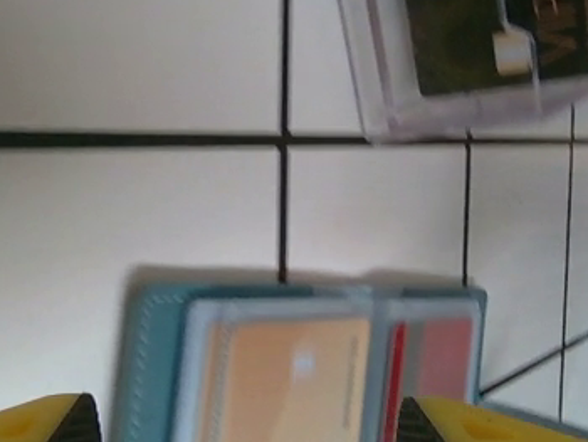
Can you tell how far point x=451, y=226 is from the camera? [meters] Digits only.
0.246
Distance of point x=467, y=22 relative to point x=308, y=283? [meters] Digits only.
0.089
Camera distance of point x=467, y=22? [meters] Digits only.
0.197
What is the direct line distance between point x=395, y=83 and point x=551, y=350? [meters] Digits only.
0.178
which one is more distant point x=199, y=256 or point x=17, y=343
point x=199, y=256
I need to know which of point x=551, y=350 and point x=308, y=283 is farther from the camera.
point x=551, y=350
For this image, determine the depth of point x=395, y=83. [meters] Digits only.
0.211
